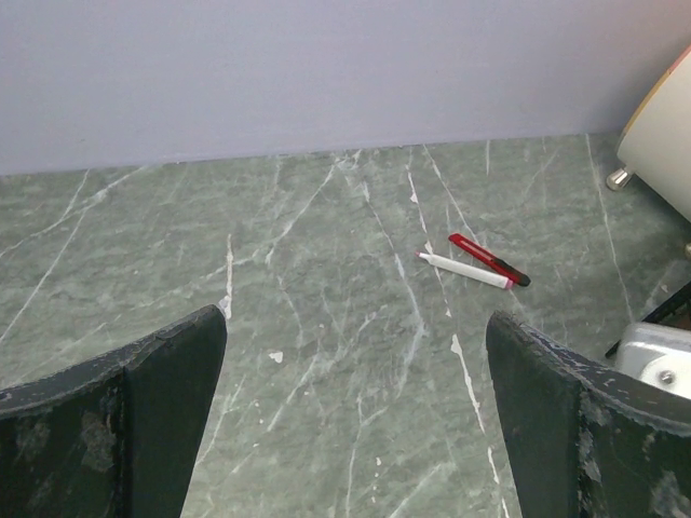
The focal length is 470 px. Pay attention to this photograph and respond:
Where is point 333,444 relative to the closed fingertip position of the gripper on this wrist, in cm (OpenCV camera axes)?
(-1.4, 14.6, 26.4)

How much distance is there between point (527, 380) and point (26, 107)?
0.591 meters

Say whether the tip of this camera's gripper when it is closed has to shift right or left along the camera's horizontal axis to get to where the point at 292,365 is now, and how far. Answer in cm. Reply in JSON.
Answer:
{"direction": "left", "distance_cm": 5.4}

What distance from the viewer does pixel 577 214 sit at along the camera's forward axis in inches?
22.15

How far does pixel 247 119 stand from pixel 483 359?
38.1 centimetres

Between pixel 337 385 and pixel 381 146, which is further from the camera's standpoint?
pixel 381 146

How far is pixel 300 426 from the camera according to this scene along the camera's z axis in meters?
0.421

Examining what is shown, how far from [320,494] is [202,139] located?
0.417m

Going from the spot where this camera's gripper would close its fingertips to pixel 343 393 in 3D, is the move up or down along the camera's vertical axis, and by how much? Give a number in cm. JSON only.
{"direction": "down", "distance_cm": 10.8}

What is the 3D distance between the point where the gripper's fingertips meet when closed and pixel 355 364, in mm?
316

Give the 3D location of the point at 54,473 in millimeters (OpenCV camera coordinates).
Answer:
(-43, 32, 71)

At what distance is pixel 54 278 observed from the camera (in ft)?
1.627

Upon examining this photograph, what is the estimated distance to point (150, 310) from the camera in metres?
0.479

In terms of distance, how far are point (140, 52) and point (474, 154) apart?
40.6 cm

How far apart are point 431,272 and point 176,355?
421 mm

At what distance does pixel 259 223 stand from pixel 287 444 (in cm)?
24.5

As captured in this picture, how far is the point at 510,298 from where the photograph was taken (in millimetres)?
496

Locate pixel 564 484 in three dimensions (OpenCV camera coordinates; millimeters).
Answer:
(42, 43, 86)

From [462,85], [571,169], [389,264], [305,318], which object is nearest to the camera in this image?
[305,318]

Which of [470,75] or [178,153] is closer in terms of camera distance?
[470,75]

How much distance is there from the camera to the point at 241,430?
0.419 m

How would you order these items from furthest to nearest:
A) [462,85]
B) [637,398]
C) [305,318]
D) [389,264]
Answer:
1. [462,85]
2. [389,264]
3. [305,318]
4. [637,398]

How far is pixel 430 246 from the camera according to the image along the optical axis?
0.531 m

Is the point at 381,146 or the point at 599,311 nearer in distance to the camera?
the point at 599,311

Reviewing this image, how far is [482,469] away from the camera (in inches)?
15.87

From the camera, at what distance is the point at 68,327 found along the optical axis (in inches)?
18.39

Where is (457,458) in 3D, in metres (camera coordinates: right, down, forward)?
(0.100, 0.178, 0.408)
